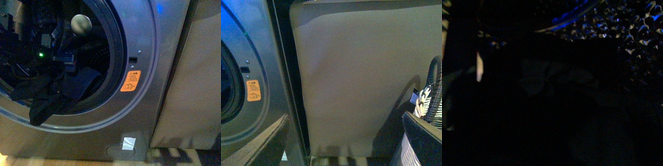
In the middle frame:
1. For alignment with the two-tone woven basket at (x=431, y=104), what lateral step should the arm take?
right: 141 mm
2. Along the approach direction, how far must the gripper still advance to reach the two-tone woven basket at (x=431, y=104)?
~85 mm
